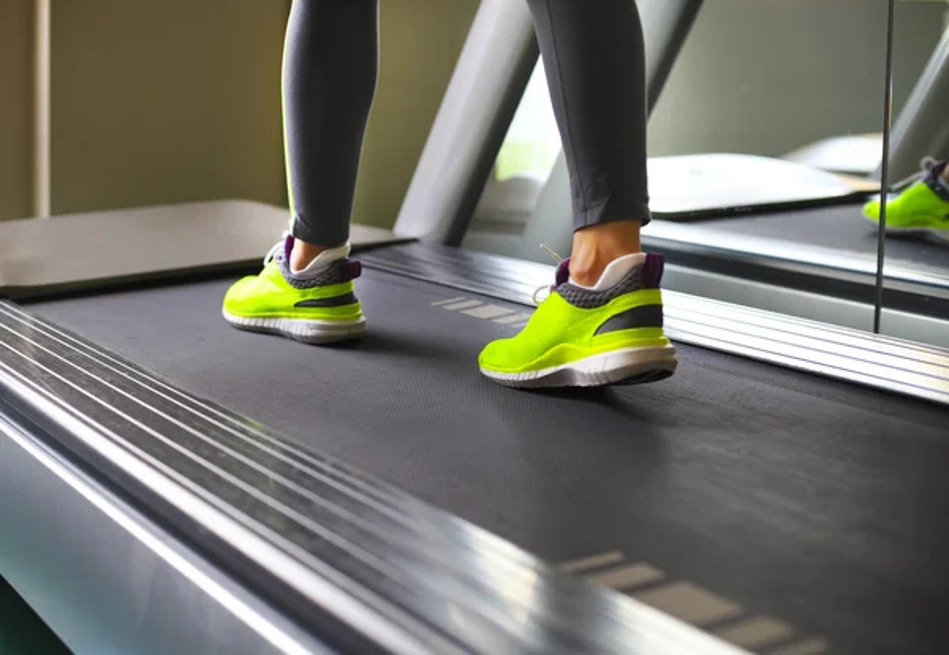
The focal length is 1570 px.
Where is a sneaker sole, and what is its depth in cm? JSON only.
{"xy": [598, 371], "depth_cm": 161.4}
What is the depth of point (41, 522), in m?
1.563
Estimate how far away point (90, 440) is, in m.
1.544
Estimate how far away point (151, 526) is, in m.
1.429
